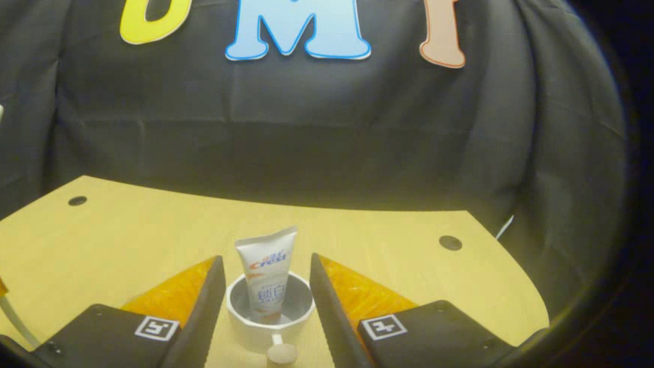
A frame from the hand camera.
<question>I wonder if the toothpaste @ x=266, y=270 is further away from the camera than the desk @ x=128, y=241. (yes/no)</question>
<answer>No.</answer>
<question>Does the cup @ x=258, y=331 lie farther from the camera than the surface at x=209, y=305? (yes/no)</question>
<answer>Yes.</answer>
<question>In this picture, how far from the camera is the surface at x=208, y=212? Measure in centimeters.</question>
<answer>43.9 centimeters.</answer>
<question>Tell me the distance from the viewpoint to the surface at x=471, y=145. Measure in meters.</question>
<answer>0.578 meters.</answer>
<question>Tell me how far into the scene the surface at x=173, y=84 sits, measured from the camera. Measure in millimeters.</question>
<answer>494 millimeters.</answer>
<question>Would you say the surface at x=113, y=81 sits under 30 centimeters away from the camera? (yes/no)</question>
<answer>No.</answer>
